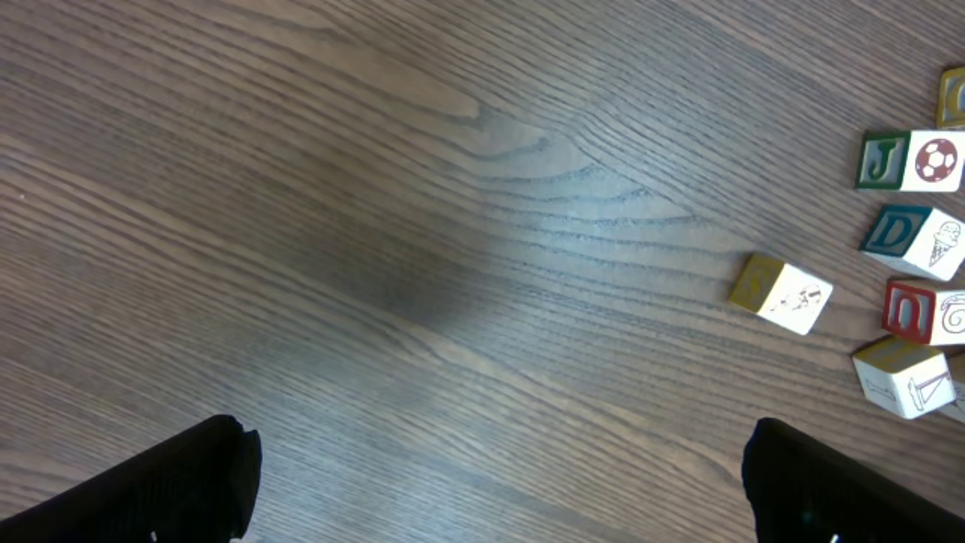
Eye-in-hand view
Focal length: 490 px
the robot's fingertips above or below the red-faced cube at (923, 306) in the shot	below
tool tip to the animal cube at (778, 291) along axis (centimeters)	15
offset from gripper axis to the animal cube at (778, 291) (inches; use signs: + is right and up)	6, -2
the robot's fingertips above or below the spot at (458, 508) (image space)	above
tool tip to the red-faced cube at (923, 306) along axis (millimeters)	159
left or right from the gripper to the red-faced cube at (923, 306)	right
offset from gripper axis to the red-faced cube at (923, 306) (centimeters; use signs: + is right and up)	24, -6
